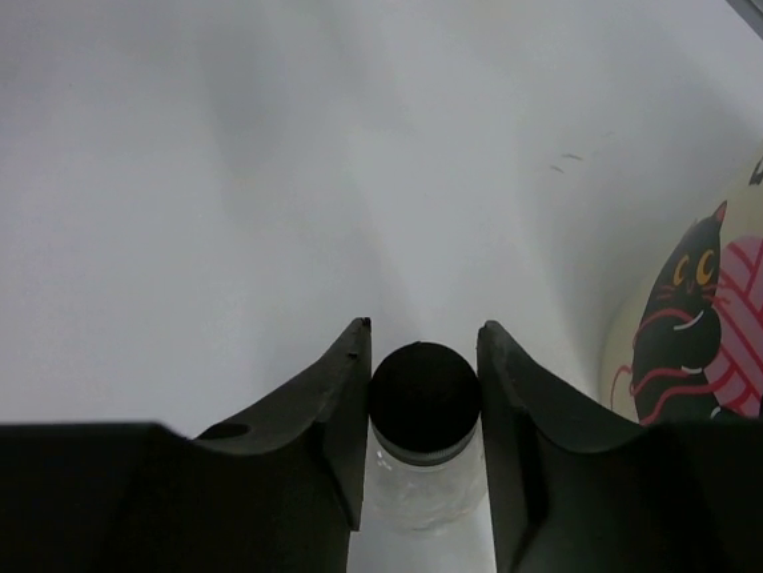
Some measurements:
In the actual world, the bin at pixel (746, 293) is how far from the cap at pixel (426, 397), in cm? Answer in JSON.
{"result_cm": 10.8}
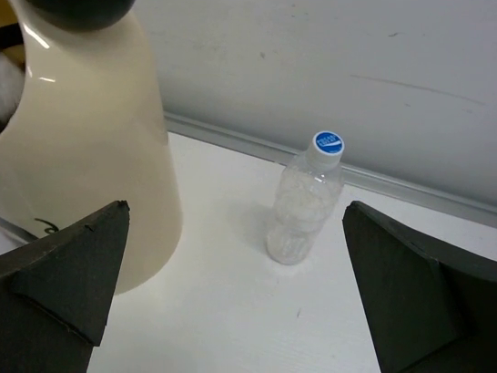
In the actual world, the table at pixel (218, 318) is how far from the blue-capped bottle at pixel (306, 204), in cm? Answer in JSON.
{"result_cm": 17.9}
